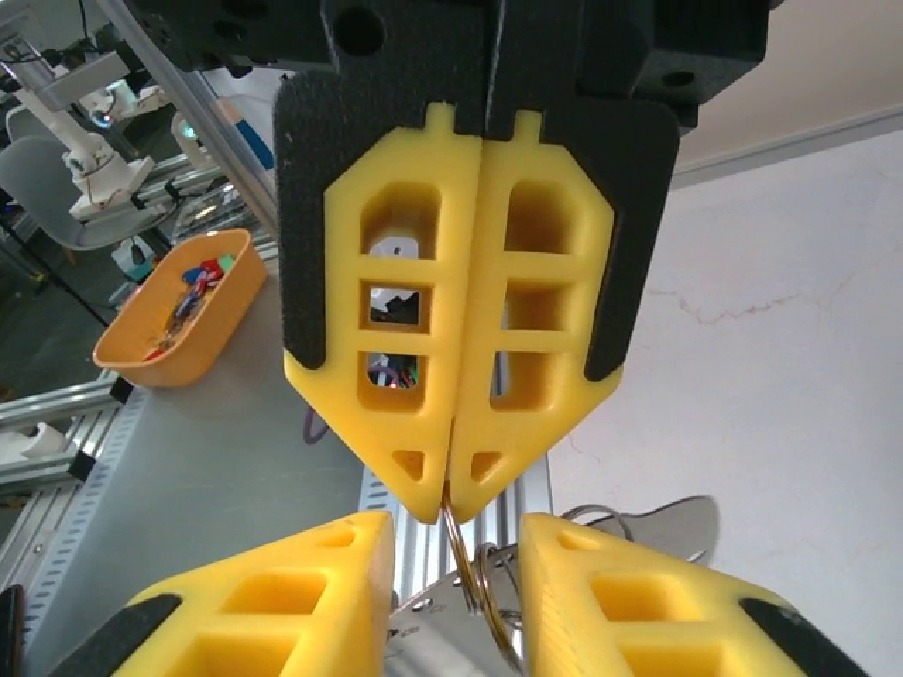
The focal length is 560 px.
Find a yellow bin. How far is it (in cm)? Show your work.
Position in the image: (130, 339)
Edge pixels: (132, 381), (249, 235)
Span in the image = sqrt((249 - 132)**2 + (381 - 235)**2) = 187 px
Actual span ~ 24.8 cm
Distance from the camera = focal length * actual span / span in the image = 560 * 24.8 / 187 = 74.3 cm
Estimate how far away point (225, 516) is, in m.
0.543
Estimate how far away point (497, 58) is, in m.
0.066
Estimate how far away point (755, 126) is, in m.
0.678
